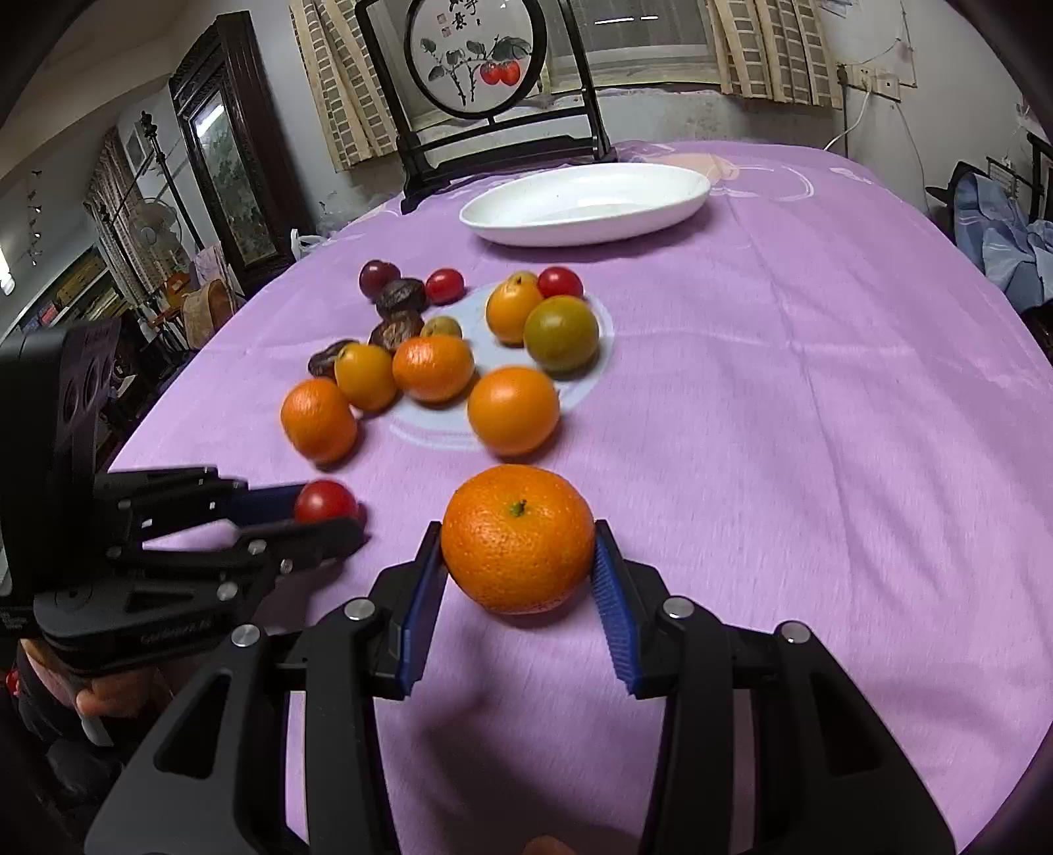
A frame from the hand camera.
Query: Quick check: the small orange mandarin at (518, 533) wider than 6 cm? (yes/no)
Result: no
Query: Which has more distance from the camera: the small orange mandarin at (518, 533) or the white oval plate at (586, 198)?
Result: Farther: the white oval plate
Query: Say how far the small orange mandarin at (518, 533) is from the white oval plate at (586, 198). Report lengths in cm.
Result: About 42.4 cm apart.
